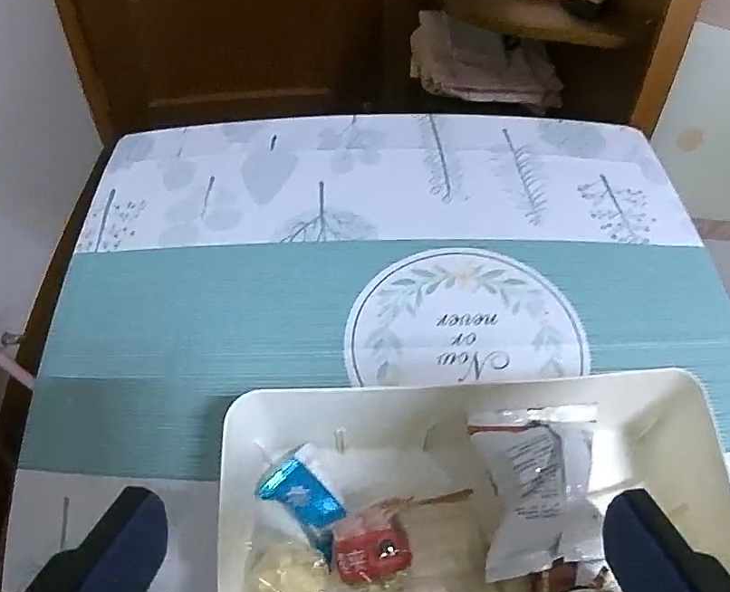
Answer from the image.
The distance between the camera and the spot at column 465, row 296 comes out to 48.3 cm.
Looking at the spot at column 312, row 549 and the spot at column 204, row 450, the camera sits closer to the spot at column 312, row 549.
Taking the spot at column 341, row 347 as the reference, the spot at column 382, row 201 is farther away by 10.2 cm.
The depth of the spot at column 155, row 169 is 59.5 cm.
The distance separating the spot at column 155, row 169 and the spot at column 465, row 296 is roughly 37.5 cm.
